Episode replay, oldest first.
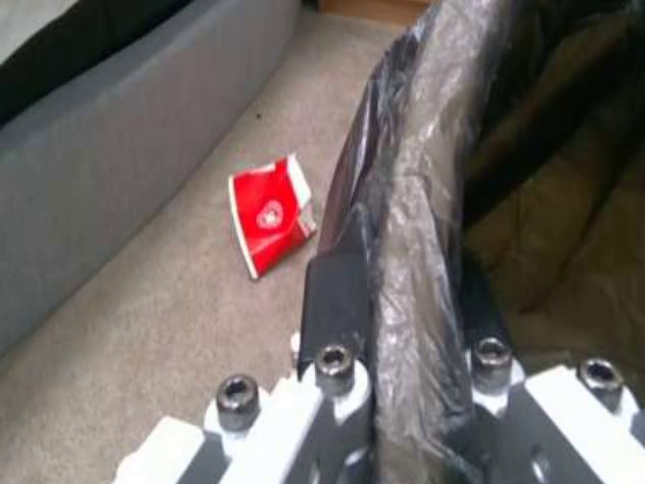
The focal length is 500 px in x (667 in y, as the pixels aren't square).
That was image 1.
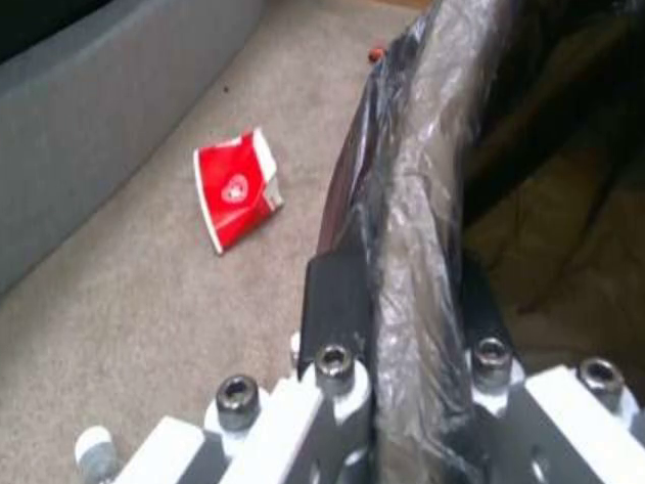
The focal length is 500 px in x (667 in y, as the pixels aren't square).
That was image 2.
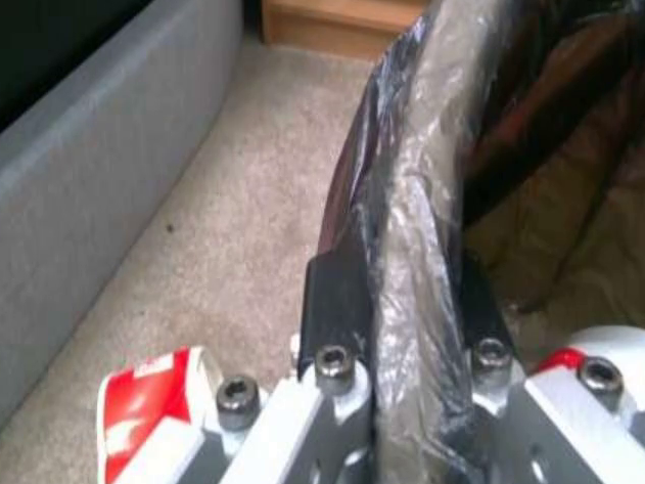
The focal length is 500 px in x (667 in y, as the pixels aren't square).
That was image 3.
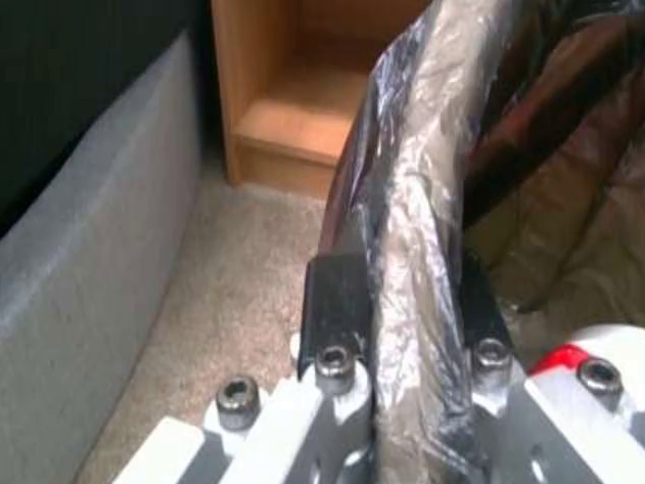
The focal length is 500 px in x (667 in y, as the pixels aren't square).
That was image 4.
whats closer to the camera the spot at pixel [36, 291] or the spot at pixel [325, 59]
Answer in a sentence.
From the camera's viewpoint, the closer of the spot at pixel [36, 291] and the spot at pixel [325, 59] is the spot at pixel [36, 291].
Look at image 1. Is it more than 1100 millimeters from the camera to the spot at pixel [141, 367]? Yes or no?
No.
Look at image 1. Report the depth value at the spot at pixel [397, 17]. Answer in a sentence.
The spot at pixel [397, 17] sits 1246 millimeters from the camera.
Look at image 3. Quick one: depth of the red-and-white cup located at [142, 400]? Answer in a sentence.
The distance from the camera to the red-and-white cup located at [142, 400] is 457 millimeters.
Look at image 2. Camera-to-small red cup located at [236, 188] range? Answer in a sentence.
The estimated depth of the small red cup located at [236, 188] from the camera is 672 millimeters.
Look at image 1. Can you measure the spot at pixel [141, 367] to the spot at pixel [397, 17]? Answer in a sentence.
The real-world distance between the spot at pixel [141, 367] and the spot at pixel [397, 17] is approximately 962 millimeters.
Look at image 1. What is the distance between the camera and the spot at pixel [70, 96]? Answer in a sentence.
The depth at the spot at pixel [70, 96] is 525 millimeters.
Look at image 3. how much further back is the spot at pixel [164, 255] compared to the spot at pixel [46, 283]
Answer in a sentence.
How much farther the spot at pixel [164, 255] is than the spot at pixel [46, 283] from the camera: 128 millimeters.
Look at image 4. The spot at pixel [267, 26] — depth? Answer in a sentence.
Along the camera's viewing axis, the spot at pixel [267, 26] is 741 millimeters out.
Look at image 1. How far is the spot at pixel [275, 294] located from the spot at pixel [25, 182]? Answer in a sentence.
A straight line from the spot at pixel [275, 294] to the spot at pixel [25, 182] would be 276 millimeters long.
